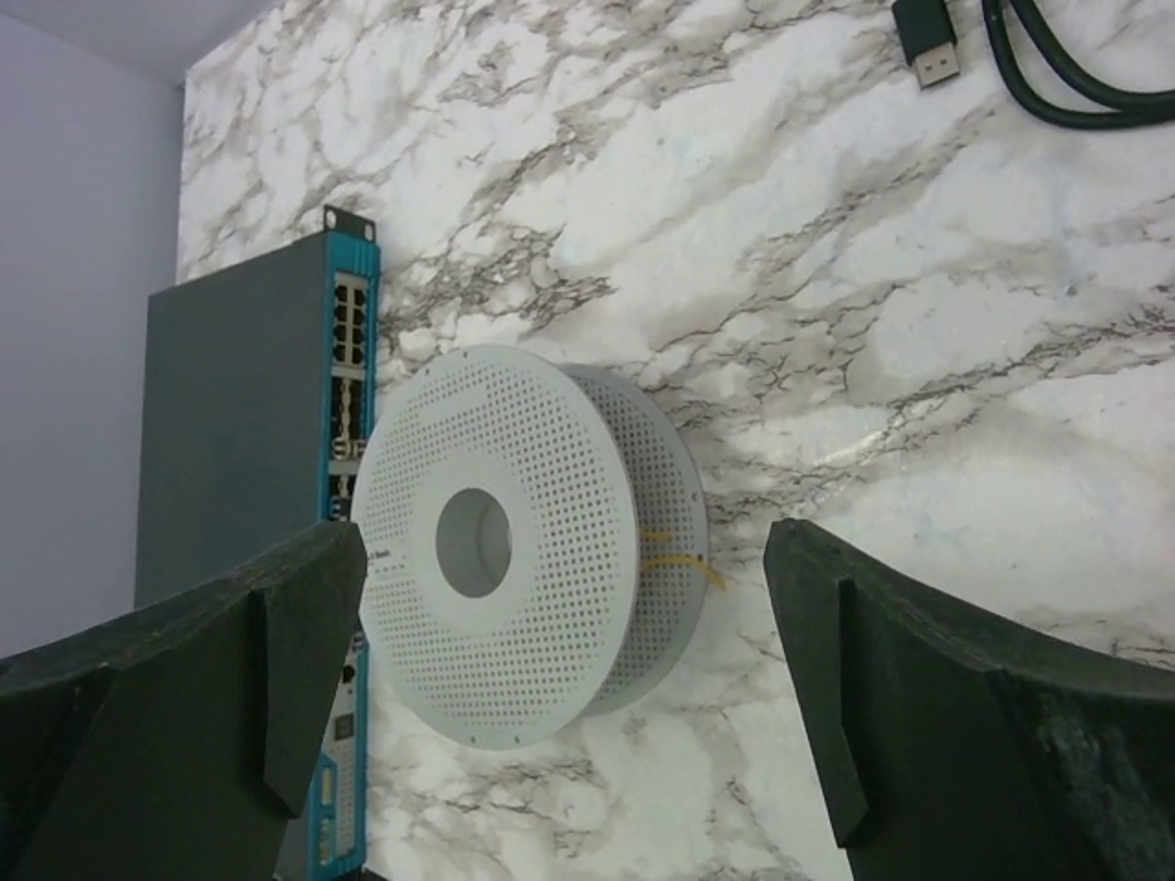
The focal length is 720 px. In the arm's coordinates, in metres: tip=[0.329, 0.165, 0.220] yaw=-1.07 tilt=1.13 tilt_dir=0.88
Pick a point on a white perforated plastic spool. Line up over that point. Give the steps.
White perforated plastic spool: pixel (480, 604)
Going straight down, the gripper lands at: (867, 536)
Gap right in the image ≈ -0.168 m
Gap up in the image ≈ -0.032 m
Image right, in the arm's axes = (cos(yaw), sin(yaw)) = (cos(-1.07), sin(-1.07)) = (0.480, -0.877)
Image up, in the arm's axes = (-sin(yaw), cos(yaw)) = (0.877, 0.480)
Move = gap right × image right + gap up × image up = -0.168 × (0.480, -0.877) + (-0.032) × (0.877, 0.480) = (-0.109, 0.132) m
Target = tip + move = (0.329, 0.165) + (-0.109, 0.132) = (0.220, 0.297) m
Distance to move = √((-0.109)² + 0.132²) = 0.171 m
Lined up already (within 0.02 m)? 0.171 ≥ 0.02, so no
